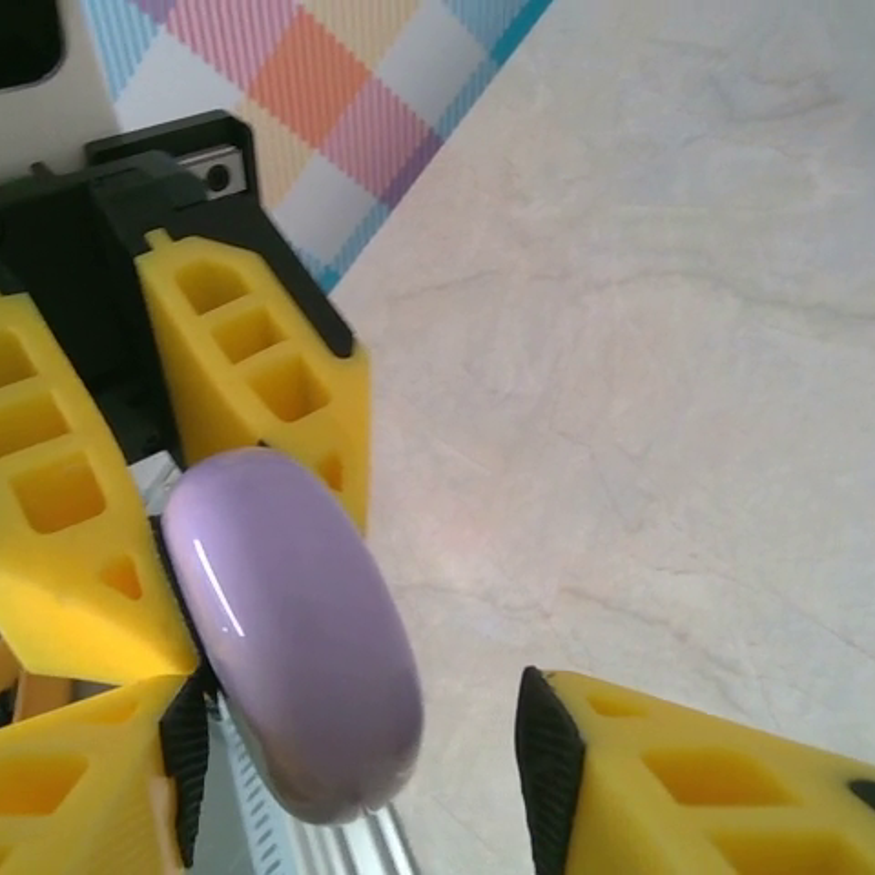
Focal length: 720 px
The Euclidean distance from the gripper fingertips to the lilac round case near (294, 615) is 19 millimeters.
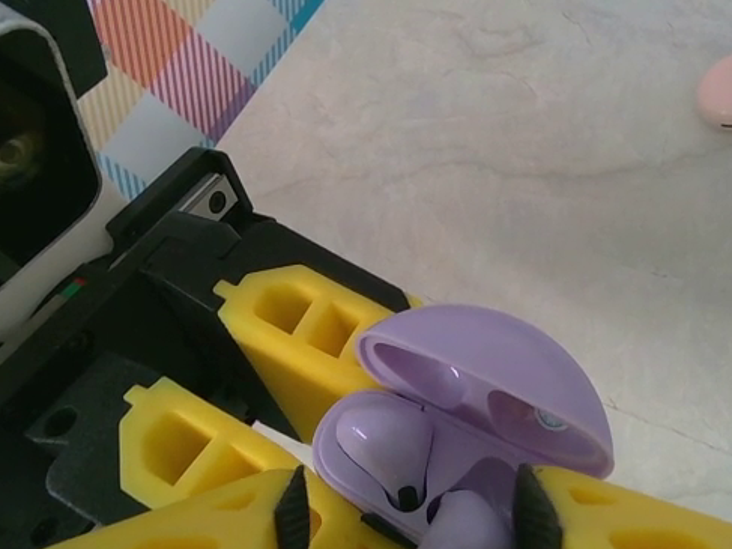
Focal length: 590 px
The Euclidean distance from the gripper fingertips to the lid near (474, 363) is 24 millimeters.
